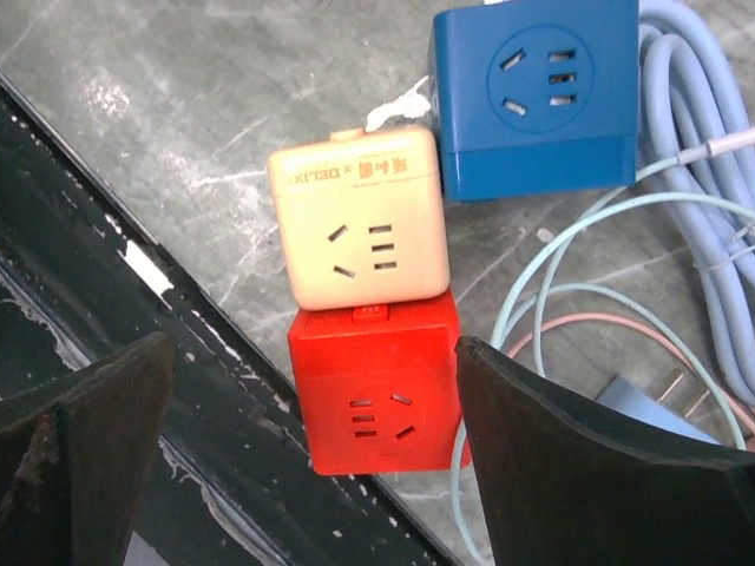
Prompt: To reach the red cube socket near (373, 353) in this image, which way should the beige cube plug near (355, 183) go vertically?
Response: Down.

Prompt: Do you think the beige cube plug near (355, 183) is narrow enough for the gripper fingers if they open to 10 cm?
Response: Yes.

